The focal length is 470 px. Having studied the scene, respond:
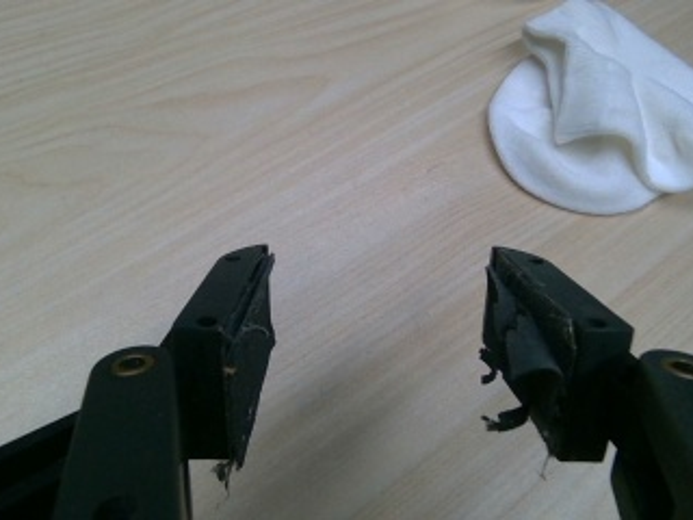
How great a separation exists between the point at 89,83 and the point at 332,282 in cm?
12.3

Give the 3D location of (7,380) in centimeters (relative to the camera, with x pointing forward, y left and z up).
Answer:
(12.2, 8.9, -3.2)

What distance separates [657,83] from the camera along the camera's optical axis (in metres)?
0.193

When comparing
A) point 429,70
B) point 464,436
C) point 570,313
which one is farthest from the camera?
point 429,70

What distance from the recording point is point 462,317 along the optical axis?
14.4cm

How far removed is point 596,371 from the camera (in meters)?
0.070

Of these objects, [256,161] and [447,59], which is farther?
[447,59]

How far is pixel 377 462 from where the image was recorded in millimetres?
121

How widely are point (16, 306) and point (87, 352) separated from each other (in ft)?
0.086

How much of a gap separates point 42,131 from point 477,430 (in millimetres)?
174

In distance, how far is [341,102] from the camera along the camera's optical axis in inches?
7.27

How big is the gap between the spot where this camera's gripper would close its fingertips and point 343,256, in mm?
39

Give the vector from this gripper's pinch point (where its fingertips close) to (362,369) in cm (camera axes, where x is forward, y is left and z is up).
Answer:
(1.9, 0.3, -2.3)

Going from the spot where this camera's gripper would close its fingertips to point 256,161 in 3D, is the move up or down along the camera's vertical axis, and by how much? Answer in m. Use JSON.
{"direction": "up", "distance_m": 0.042}

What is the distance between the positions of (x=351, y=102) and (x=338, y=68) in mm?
21

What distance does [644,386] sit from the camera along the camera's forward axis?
0.214ft

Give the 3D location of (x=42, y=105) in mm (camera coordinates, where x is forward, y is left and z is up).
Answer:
(169, 111, 57)

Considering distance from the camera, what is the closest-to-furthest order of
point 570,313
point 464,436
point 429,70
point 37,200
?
1. point 570,313
2. point 464,436
3. point 37,200
4. point 429,70

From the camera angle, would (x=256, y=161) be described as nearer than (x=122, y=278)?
No

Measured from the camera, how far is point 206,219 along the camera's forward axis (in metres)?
0.152

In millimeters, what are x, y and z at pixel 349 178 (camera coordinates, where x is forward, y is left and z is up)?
(166, -1, 29)

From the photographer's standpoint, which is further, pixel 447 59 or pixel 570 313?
pixel 447 59

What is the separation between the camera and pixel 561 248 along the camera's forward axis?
0.529 ft

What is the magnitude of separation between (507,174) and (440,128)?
0.031m

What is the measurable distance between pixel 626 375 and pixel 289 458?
82 mm

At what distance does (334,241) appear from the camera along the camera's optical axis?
15.3 cm

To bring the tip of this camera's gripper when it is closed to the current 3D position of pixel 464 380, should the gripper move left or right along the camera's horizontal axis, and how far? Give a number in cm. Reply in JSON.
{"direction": "right", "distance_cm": 2.6}
